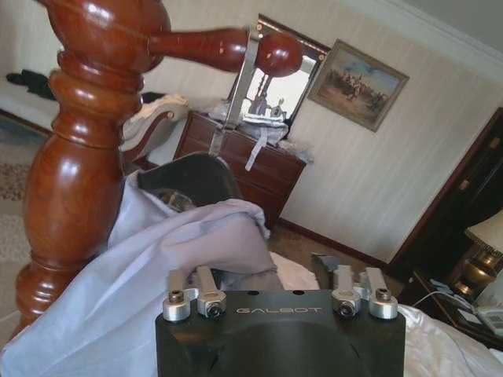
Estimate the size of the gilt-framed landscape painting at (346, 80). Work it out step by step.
True span ≈ 81.1 cm
Endpoints: (322, 68), (391, 104)
Span in pixels = √((391 - 322)² + (104 - 68)²) = 78 px
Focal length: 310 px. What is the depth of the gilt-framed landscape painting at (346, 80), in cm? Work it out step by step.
Depth = focal length × true span / span in pixels = 310 × 81.1 / 78 = 322.3 cm
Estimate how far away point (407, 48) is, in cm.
298.9
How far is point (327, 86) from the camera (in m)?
3.119
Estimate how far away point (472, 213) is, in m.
3.297
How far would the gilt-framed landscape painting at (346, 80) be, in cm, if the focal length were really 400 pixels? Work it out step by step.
Depth = focal length × true span / span in pixels = 400 × 81.1 / 78 = 415.9 cm
